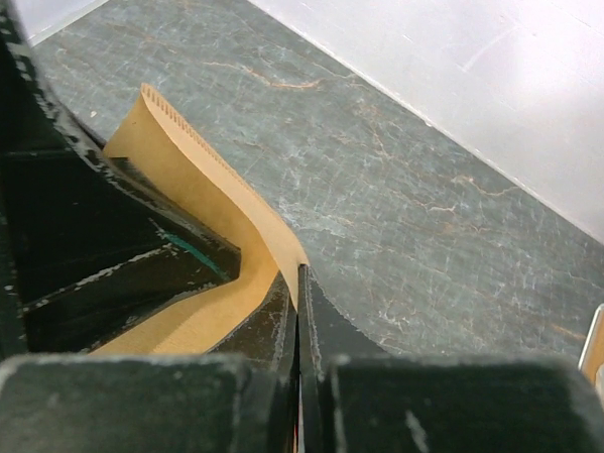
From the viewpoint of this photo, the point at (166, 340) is 158 mm away.
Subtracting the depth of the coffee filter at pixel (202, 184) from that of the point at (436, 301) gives 412 mm.
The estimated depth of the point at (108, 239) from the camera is 127 mm.
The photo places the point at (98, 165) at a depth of 115 mm.
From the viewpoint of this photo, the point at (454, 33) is 560 mm away.
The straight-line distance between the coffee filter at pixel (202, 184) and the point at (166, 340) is 59 mm.
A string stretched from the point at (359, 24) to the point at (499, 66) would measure 211 mm.
